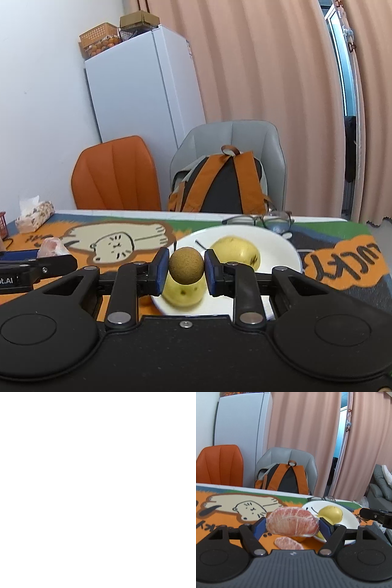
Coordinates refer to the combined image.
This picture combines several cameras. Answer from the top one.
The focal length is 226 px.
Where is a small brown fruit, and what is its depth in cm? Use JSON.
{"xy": [186, 265], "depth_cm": 12.4}
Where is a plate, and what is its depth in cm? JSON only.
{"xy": [282, 244], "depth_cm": 30.4}
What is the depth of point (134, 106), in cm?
110.4
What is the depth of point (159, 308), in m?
0.240
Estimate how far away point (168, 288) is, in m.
0.252
